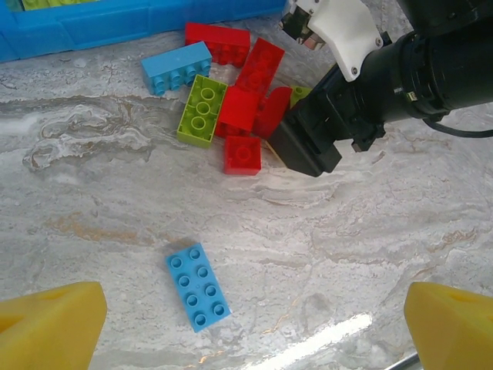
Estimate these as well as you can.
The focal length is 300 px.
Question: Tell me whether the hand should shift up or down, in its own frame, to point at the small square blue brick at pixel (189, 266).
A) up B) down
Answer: B

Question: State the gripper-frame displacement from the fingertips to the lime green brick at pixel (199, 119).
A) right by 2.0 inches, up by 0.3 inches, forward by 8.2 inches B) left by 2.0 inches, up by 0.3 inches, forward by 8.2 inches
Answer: B

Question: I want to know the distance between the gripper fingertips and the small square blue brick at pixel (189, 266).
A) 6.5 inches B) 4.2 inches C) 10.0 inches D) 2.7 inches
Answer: A

